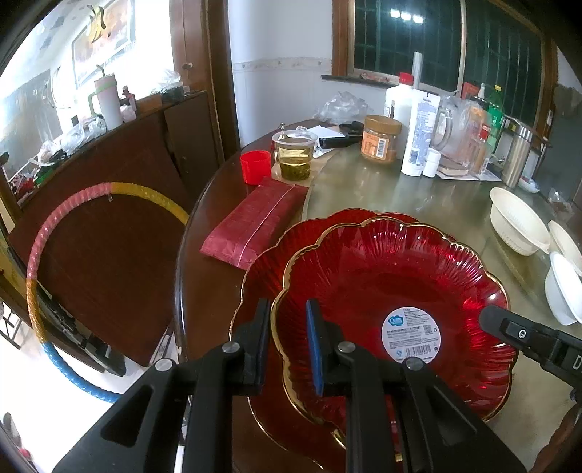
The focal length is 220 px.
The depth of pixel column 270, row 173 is 377 mm.
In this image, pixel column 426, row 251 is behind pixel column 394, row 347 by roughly 38 mm.
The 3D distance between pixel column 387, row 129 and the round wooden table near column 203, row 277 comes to 362 mm.
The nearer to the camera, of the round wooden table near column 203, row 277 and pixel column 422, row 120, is the round wooden table near column 203, row 277.
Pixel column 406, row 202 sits 324 mm from the camera.
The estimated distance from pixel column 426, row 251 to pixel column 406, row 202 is 200 mm.
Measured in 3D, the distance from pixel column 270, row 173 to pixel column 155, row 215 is 688 mm.
